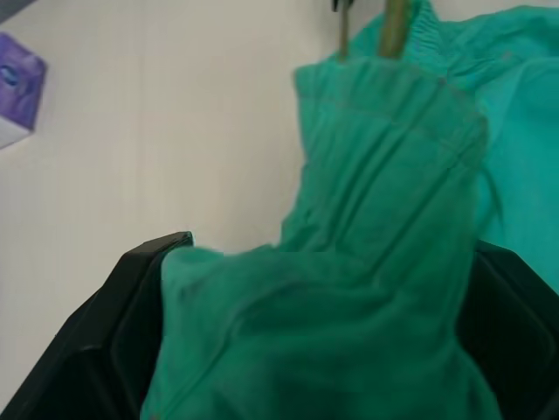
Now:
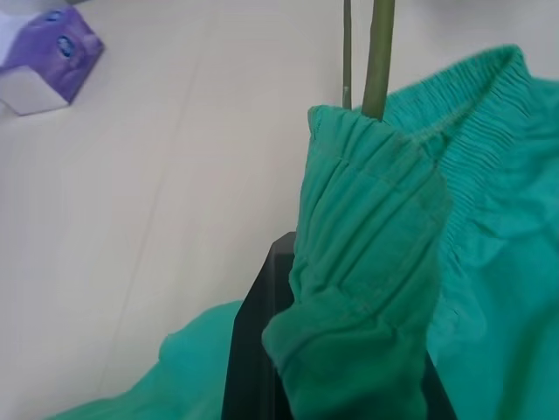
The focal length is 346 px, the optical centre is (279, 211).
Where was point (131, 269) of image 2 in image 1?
hidden
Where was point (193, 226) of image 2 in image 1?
[177, 223]
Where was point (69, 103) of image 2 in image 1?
[30, 131]
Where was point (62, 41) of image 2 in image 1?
[4, 71]
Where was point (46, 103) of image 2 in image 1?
[7, 137]
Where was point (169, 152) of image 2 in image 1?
[139, 159]
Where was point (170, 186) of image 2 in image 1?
[148, 191]
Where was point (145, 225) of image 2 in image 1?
[135, 232]
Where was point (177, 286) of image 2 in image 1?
hidden
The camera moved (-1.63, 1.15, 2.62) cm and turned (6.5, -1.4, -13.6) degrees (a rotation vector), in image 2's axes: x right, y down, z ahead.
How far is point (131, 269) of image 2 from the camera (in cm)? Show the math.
Match in image 1: hidden, so can't triangulate
Depth by eye ≈ 24.9 cm
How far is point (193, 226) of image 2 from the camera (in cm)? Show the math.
Match in image 1: (177, 223)
Lens distortion: small
With the camera's turn undone = (177, 223) rotated by (-6.5, 1.4, 13.6) degrees = (181, 239)
Disparity in y = 239 − 226 = 13 px
Pixels from centre = 239 − 211 = 28 px
Depth = (focal length × move down − pixels from centre × move ahead) / disparity = (346 × 1.15 − 28 × 2.62) / 13 = (397.9 − 73.36) / 13 = 324.54 / 13 = 25.0 cm
